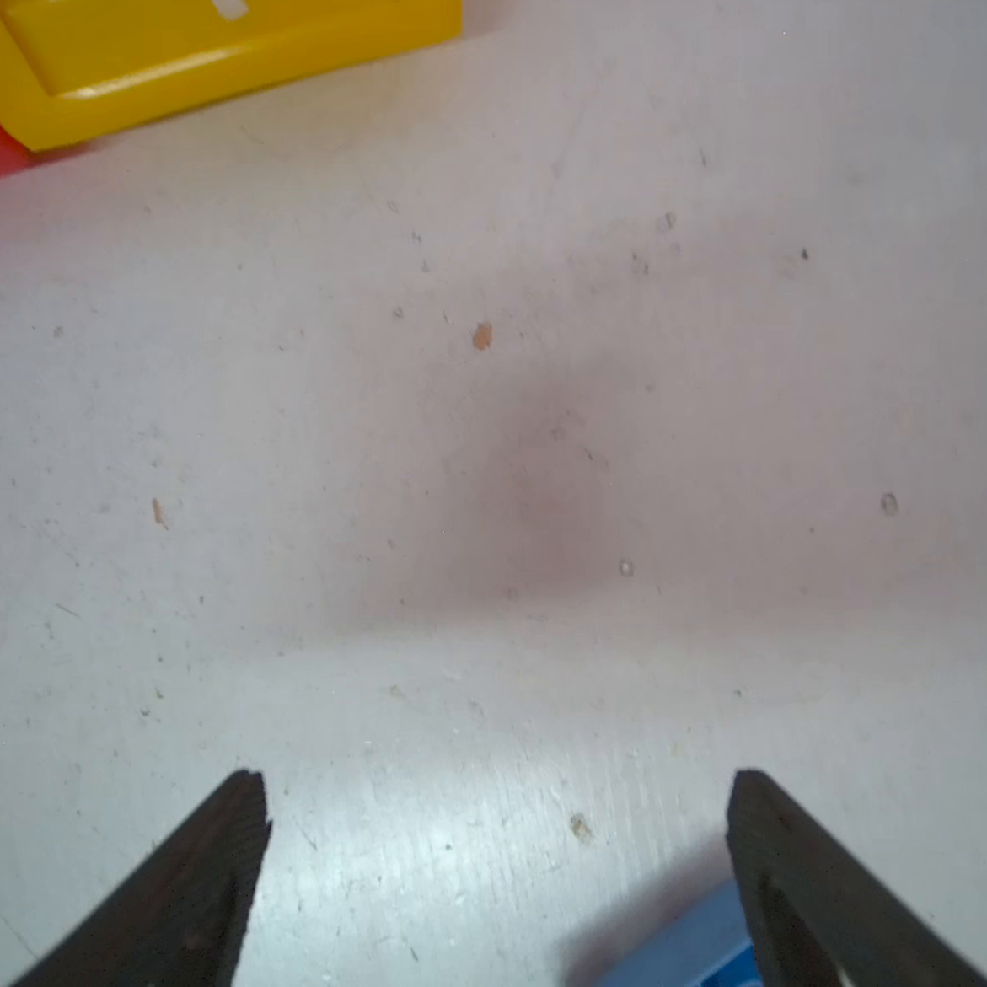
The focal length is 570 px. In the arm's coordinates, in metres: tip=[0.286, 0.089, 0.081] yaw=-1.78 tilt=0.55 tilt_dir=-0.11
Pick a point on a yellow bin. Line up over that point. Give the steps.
Yellow bin: at (86, 54)
Where the gripper would land: (499, 685)
Offset right in the picture ≈ -0.097 m
Offset up in the picture ≈ 0.150 m
Picture right, in the arm's axes = (cos(yaw), sin(yaw)) = (cos(-1.78), sin(-1.78)) = (-0.208, -0.978)
Picture up, in the arm's axes = (-sin(yaw), cos(yaw)) = (0.978, -0.208)
Move = offset right × picture right + offset up × picture up = -0.097 × (-0.208, -0.978) + 0.150 × (0.978, -0.208) = (0.167, 0.064) m
New position = tip + move = (0.286, 0.089) + (0.167, 0.064) = (0.453, 0.153) m
Length of the move = √(0.167² + 0.064²) = 0.179 m
Lined up already (within 0.02 m)? 0.179 ≥ 0.02, so no
